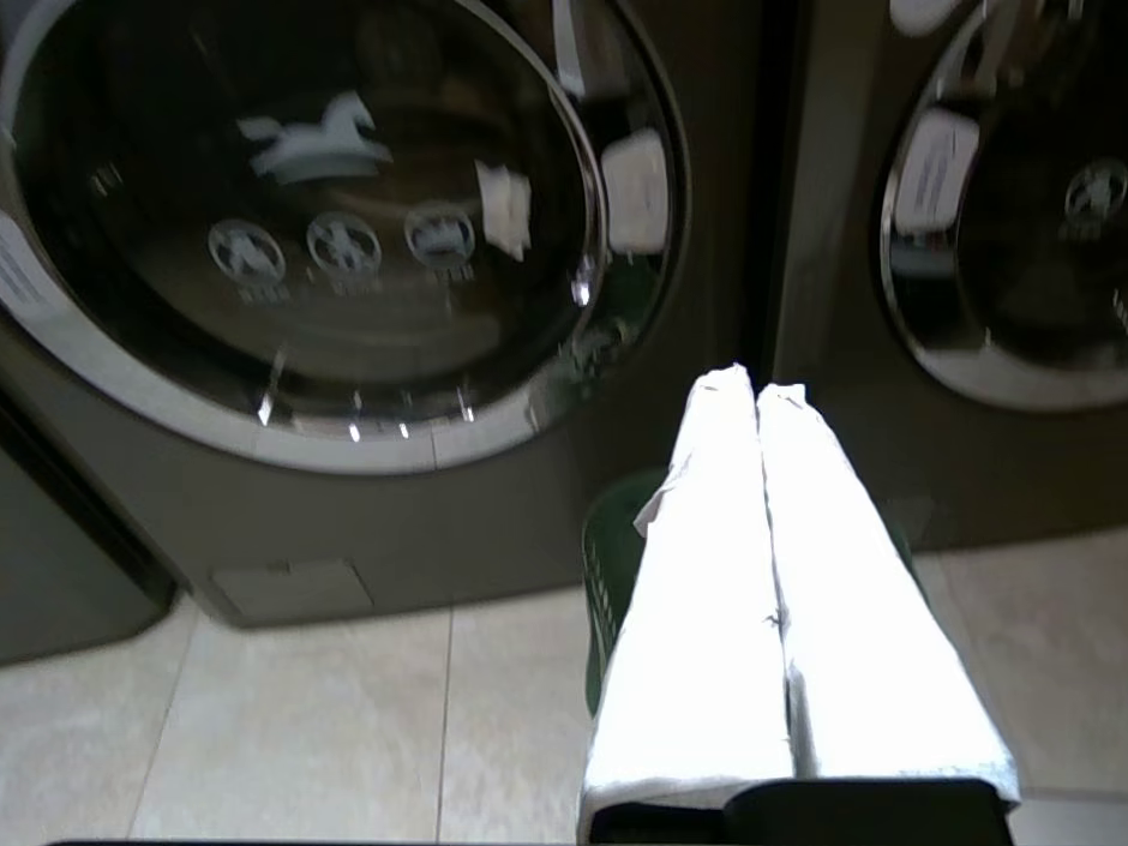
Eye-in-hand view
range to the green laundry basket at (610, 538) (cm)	81.4
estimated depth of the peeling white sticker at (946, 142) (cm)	61.8
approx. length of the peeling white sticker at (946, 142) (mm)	100
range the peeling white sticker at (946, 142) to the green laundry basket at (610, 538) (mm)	486
